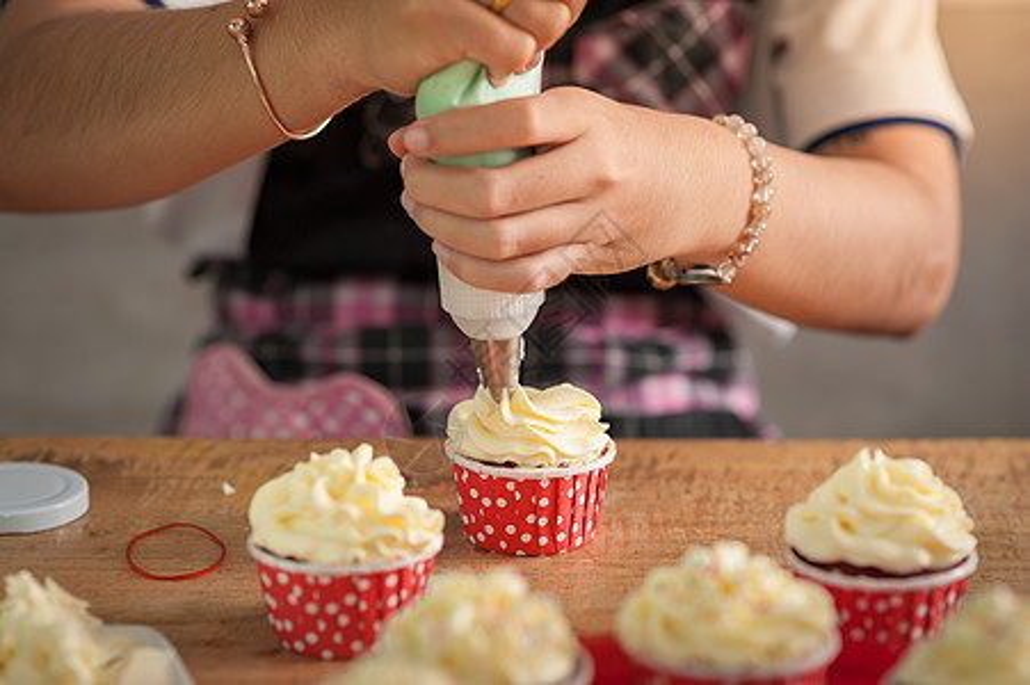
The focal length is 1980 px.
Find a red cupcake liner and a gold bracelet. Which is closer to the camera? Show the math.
Red cupcake liner: pixel (336, 601), depth ≈ 70.2 cm
Gold bracelet: pixel (747, 236), depth ≈ 85.3 cm
Comparison: 70.2 < 85.3
Closer: red cupcake liner
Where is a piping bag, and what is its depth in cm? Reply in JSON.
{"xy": [462, 297], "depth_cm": 75.6}
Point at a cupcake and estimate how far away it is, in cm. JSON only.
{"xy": [339, 551], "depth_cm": 70.2}
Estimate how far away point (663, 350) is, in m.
1.031
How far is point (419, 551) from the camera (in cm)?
71.3
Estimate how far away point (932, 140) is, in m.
1.039
